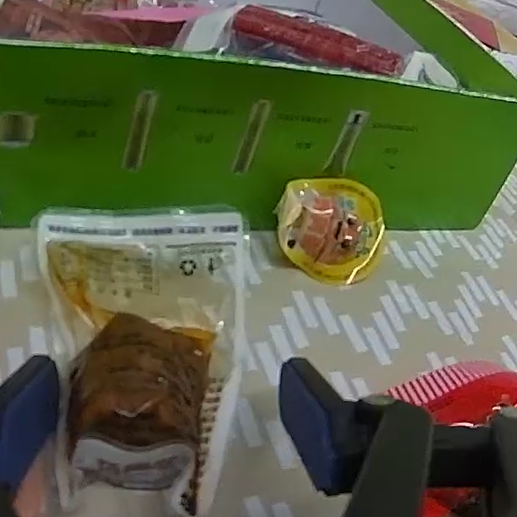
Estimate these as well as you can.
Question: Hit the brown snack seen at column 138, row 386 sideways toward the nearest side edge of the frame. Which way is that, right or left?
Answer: left

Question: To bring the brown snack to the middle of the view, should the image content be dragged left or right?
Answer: right

